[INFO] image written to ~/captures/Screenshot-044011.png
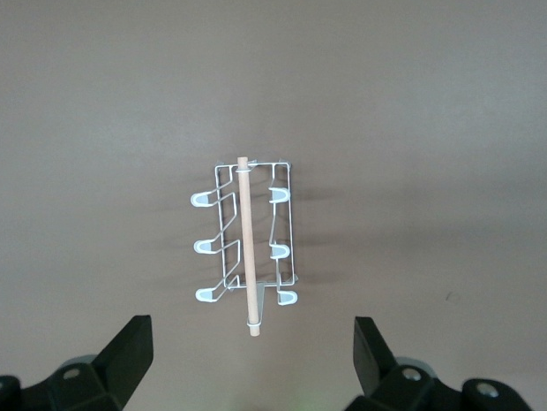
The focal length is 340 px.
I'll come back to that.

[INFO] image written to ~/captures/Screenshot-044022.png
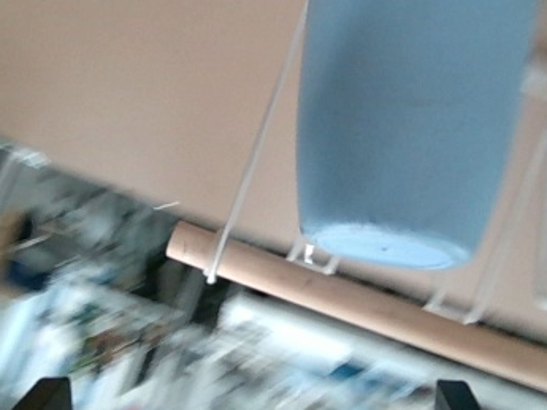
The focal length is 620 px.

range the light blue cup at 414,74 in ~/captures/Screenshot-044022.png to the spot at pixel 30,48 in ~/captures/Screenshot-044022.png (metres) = 0.475
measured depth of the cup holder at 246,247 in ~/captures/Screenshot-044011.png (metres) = 0.460
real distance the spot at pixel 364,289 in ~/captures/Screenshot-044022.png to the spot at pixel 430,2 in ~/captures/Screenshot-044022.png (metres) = 0.103
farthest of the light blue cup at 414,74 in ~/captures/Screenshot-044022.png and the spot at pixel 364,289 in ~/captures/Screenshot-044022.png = spot at pixel 364,289 in ~/captures/Screenshot-044022.png
